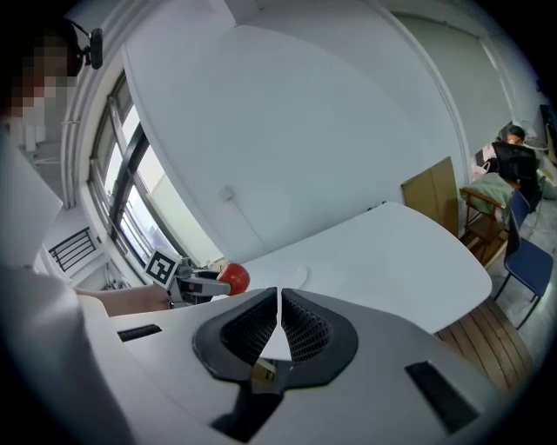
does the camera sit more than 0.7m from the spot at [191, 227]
Yep
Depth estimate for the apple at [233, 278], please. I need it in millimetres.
About 268mm
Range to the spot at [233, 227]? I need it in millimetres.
About 938mm
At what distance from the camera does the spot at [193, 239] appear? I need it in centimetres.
About 137.1cm
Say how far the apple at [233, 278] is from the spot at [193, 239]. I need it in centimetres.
About 143.7cm
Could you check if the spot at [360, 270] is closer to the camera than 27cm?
Nope
